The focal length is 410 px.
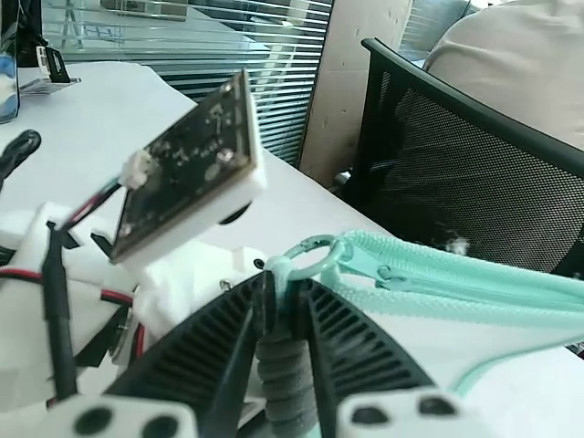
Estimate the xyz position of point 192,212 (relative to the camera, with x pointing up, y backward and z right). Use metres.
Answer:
(0.002, -0.095, -0.025)

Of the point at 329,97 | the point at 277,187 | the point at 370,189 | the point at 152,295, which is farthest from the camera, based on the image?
the point at 329,97

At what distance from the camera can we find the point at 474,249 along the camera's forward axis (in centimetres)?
69.8

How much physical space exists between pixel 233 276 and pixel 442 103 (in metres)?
0.55

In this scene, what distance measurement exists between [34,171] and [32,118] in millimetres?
119

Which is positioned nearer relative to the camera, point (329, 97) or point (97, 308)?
point (97, 308)

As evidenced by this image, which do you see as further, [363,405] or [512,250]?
[512,250]

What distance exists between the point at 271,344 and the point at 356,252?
4.3 centimetres

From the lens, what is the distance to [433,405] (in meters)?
0.08

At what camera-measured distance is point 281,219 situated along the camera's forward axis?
51.4 centimetres

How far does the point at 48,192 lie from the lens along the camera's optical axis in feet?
1.37

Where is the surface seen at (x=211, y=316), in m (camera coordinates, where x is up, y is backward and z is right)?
(-0.024, -0.103, -0.023)

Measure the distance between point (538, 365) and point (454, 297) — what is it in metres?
0.41

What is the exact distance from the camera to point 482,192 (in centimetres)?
64.9

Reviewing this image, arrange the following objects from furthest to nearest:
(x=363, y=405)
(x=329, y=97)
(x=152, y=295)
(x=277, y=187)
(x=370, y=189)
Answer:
(x=329, y=97)
(x=370, y=189)
(x=277, y=187)
(x=152, y=295)
(x=363, y=405)

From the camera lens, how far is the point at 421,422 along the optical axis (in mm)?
72

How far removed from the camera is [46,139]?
491 mm

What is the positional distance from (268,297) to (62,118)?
1.761ft

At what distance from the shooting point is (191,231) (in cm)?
9.8

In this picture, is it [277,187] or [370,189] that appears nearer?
[277,187]

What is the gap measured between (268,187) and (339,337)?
0.48 meters

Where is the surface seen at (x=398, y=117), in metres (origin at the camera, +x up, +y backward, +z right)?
(0.175, -0.706, 0.165)

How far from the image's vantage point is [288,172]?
620 millimetres
